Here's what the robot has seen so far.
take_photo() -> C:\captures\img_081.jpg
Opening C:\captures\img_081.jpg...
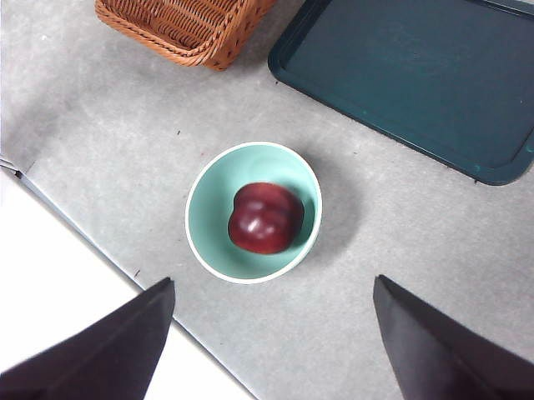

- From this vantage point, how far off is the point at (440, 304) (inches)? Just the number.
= 11.7
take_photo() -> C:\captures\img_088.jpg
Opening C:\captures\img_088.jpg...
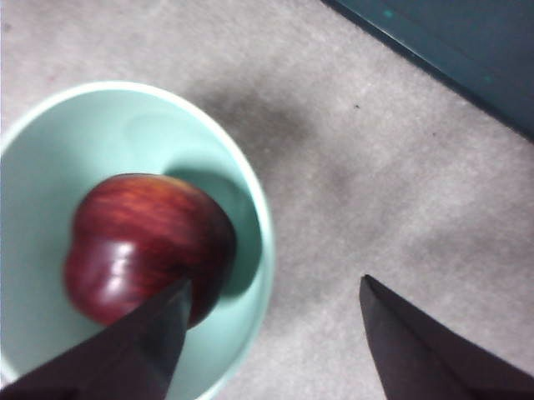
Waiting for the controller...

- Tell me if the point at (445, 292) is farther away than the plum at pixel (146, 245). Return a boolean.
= True
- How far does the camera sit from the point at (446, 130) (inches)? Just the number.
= 6.2
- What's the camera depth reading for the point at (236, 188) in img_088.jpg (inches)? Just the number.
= 6.7
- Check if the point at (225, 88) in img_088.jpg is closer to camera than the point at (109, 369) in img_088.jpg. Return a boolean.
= False
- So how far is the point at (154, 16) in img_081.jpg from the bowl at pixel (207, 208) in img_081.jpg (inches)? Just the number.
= 11.2
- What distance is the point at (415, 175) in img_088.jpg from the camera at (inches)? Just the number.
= 6.3
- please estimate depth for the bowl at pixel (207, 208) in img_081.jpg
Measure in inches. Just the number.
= 13.8
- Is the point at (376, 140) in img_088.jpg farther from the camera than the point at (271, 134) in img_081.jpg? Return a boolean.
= False
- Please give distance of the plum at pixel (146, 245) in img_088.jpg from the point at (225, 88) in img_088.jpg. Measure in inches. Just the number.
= 3.5
